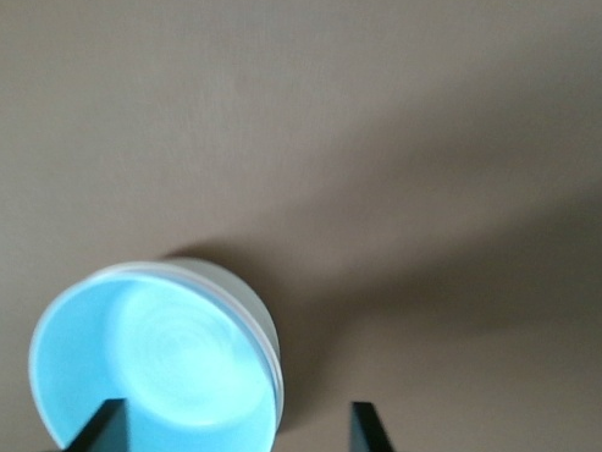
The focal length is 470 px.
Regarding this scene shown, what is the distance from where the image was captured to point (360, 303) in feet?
0.801

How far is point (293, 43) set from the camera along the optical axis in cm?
22.1

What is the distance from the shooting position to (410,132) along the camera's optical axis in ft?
0.729

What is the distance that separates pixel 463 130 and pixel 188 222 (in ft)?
0.465

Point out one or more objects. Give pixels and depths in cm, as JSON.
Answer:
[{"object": "white bowl wall", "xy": [253, 306], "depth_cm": 22.7}]

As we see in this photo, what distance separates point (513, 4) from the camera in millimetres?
205

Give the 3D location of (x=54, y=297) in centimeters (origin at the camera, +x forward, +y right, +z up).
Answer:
(27.1, -14.7, -4.3)

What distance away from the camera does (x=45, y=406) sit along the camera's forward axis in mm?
214

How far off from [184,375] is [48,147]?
14.5 cm

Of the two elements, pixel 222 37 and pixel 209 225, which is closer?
pixel 222 37

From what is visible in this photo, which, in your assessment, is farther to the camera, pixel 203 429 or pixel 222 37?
pixel 203 429

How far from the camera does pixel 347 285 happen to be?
9.56 inches

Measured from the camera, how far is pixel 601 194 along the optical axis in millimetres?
216

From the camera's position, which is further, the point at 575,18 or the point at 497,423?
the point at 497,423

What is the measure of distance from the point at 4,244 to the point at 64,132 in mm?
81

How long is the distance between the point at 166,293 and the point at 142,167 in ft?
0.220

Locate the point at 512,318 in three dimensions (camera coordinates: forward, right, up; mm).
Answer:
(234, 103, -45)

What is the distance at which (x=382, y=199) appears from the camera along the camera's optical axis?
0.231 m
